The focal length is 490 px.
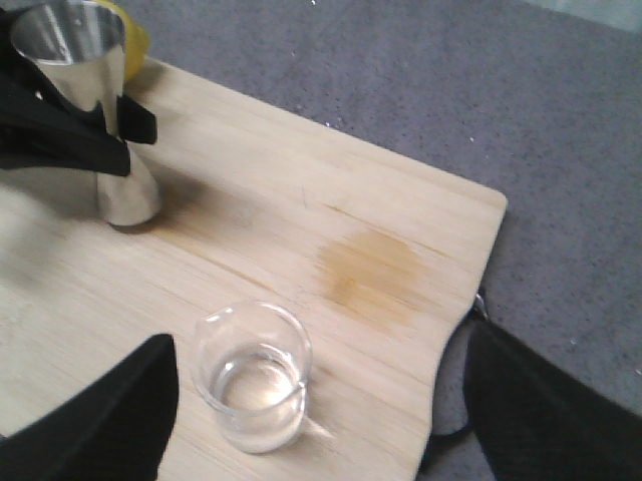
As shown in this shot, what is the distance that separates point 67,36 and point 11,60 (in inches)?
1.57

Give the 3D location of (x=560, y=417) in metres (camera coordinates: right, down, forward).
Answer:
(0.037, 0.029, 0.077)

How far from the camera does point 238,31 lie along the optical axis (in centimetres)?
48.4

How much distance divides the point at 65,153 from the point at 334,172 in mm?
168

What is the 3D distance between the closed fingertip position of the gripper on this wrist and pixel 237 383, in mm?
148

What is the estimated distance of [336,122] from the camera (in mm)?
411

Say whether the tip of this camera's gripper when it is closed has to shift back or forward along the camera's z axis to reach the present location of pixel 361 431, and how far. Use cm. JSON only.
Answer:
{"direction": "forward", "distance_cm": 12.2}

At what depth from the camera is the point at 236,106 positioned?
1.271ft

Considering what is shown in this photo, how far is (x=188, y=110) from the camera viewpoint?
0.382 meters

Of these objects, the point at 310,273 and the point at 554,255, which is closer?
the point at 310,273

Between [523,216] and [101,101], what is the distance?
0.282 metres

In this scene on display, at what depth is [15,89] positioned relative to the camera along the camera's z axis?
9.15 inches

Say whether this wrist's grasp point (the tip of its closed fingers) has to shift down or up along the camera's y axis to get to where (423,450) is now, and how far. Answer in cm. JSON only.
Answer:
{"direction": "down", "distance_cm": 7.4}

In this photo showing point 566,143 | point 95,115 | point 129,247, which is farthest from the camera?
point 566,143

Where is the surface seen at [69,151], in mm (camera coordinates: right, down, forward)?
(-131, -40, 255)

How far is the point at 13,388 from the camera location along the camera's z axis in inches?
9.61

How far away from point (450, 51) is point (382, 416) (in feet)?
1.226

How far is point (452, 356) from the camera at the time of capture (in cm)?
28.6

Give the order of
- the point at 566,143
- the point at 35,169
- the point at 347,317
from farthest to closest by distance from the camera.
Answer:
1. the point at 566,143
2. the point at 35,169
3. the point at 347,317

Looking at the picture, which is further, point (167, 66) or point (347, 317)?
point (167, 66)

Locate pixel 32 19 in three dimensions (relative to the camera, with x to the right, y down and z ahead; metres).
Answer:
(-0.131, -0.095, 0.222)

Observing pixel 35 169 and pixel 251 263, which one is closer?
pixel 251 263

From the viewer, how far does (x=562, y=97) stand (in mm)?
450

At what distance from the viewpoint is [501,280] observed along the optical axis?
0.322m

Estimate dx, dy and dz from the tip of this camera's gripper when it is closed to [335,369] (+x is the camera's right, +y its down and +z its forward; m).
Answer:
(0.005, 0.041, 0.141)

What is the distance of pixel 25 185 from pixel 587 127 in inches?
17.23

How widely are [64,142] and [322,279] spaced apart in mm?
155
